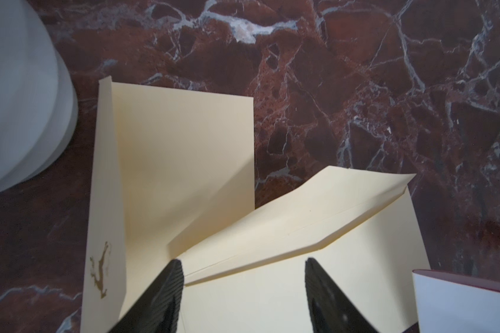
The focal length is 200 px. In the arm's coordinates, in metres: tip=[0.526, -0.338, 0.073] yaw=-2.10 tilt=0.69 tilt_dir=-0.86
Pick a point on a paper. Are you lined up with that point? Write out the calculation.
Paper: at (469, 302)
Where the gripper would land if it went straight down: (226, 243)
Offset right in the image ≈ 0.150 m
Offset up in the image ≈ -0.032 m
Image right, in the arm's axes = (cos(yaw), sin(yaw)) = (cos(-2.10), sin(-2.10)) = (-0.505, -0.863)
Image up, in the arm's axes = (-sin(yaw), cos(yaw)) = (0.863, -0.505)
Move = offset right × image right + offset up × image up = 0.150 × (-0.505, -0.863) + (-0.032) × (0.863, -0.505) = (-0.103, -0.113) m
Goal = tip + move = (0.526, -0.338) + (-0.103, -0.113) = (0.423, -0.451) m
Length of the move = √((-0.103)² + (-0.113)²) = 0.153 m
Lined up (within 0.02 m)? 0.153 ≥ 0.02, so no
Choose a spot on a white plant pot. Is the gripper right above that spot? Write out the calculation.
White plant pot: at (8, 87)
Where the gripper would land if it went straight down: (226, 243)
Offset right in the image ≈ -0.087 m
Offset up in the image ≈ 0.067 m
Image right, in the arm's axes = (cos(yaw), sin(yaw)) = (cos(-2.10), sin(-2.10)) = (-0.505, -0.863)
Image up, in the arm's axes = (-sin(yaw), cos(yaw)) = (0.863, -0.505)
Move = offset right × image right + offset up × image up = -0.087 × (-0.505, -0.863) + 0.067 × (0.863, -0.505) = (0.102, 0.041) m
Goal = tip + move = (0.526, -0.338) + (0.102, 0.041) = (0.628, -0.297) m
Length of the move = √(0.102² + 0.041²) = 0.110 m
Lined up (within 0.02 m)? 0.110 ≥ 0.02, so no
